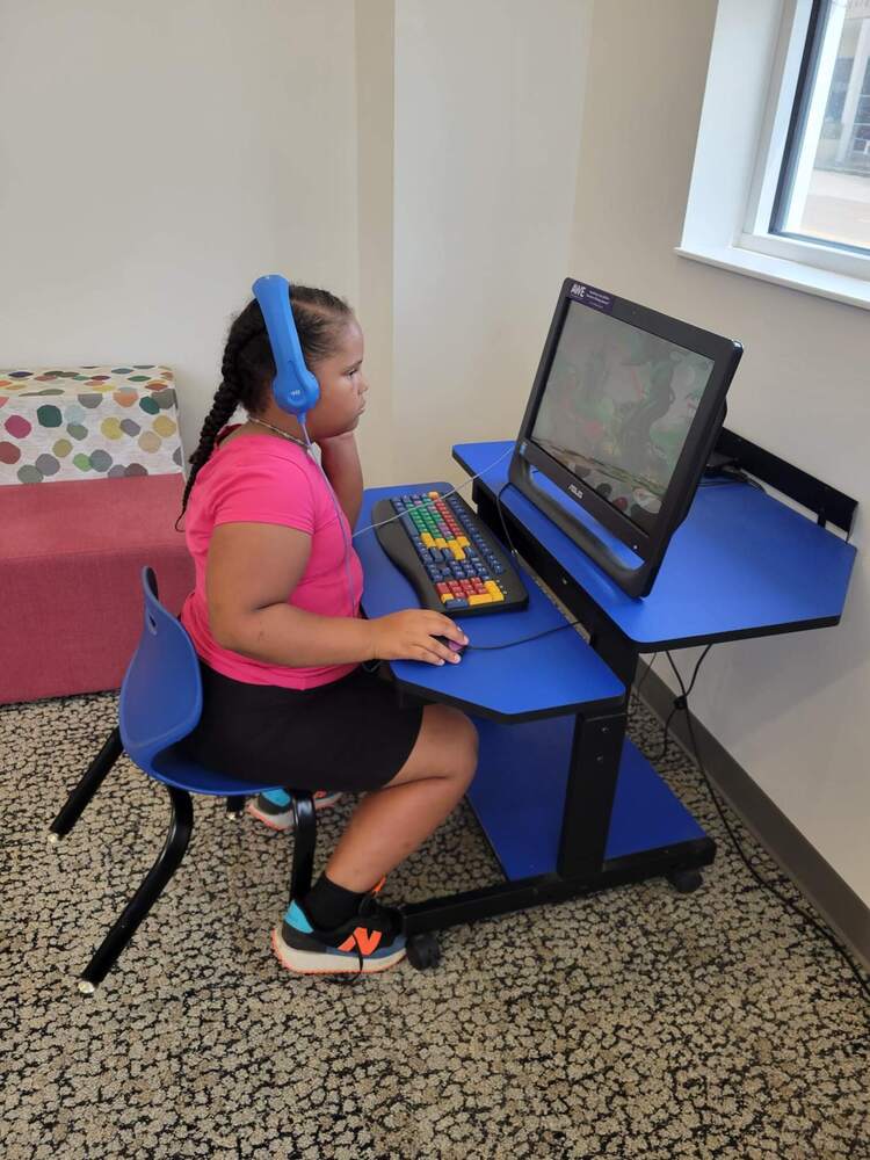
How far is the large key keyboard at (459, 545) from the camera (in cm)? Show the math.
Endpoints: (376, 504), (526, 606)
True span: about 30.1 cm
Span in the image = sqrt((526 - 376)^2 + (606 - 504)^2) = 181 px
Focal length: about 880 px
Distance from the camera = focal length * true span / span in the image = 880 * 30.1 / 181 = 146.3 cm
